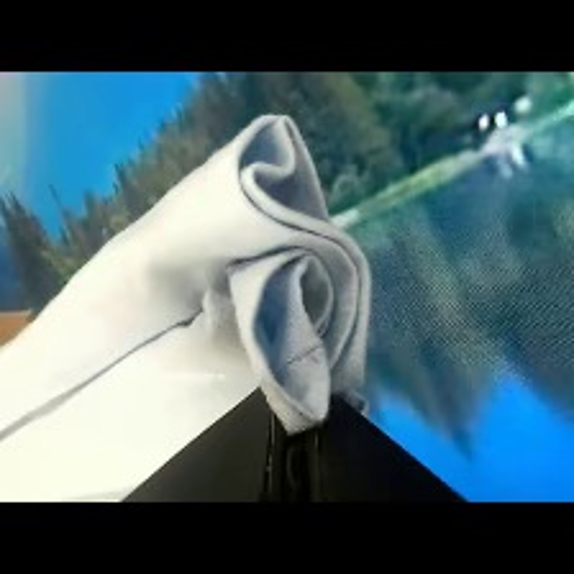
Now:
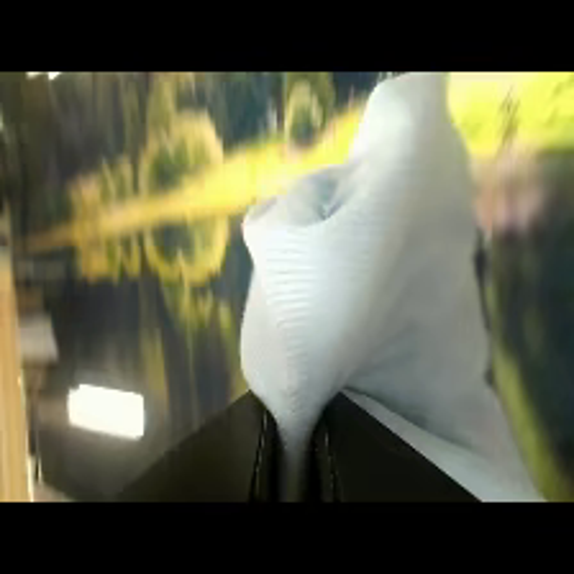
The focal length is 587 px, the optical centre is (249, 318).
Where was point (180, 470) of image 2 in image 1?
on the gripper
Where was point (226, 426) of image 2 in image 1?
on the gripper
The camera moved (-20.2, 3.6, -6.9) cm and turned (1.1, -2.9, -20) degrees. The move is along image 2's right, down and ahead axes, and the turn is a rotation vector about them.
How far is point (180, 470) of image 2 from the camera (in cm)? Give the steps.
Match in image 1: it moves with the camera, so can't triangulate
Depth by eye ≈ 11.4 cm
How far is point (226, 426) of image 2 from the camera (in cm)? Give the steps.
Match in image 1: it moves with the camera, so can't triangulate
Depth by eye ≈ 13.5 cm
